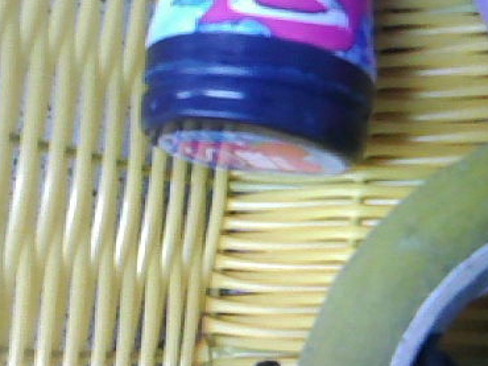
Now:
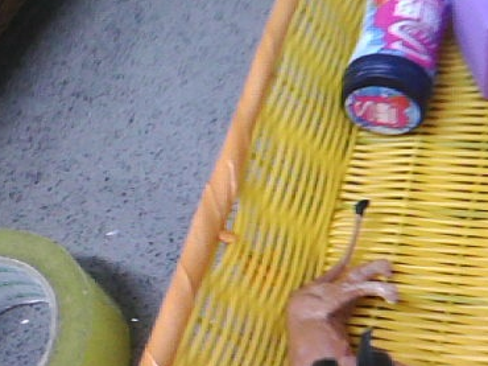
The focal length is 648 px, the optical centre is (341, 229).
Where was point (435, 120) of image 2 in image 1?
[396, 122]
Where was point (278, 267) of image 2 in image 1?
out of view
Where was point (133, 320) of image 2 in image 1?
out of view
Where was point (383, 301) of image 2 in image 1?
out of view
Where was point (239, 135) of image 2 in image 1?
out of view
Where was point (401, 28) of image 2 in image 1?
out of view
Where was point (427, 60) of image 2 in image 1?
[342, 20]
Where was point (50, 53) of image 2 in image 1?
out of view
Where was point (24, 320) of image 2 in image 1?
out of view
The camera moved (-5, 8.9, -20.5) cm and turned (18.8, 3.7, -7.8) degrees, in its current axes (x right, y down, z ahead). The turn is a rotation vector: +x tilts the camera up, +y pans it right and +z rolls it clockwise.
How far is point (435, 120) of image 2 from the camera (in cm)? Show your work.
In image 1: (396, 122)
Lens distortion: small
Corrected for the turn = (396, 122) rotated by (-18.8, -3.7, 7.8) degrees = (353, 342)
Shift in y = 342 - 120 = 222 px
Pixels from centre = 342 - 229 = 113 px
Depth = (focal length * move down - pixels from centre * move ahead) / shift = (648 * 8.9 - 113 * (-20.5)) / 222 = (5767.2 - (-2316.5)) / 222 = 8083.7 / 222 = 36.4 cm
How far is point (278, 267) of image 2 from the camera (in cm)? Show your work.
In image 1: out of view, so can't triangulate
Depth by eye ≈ 31.3 cm
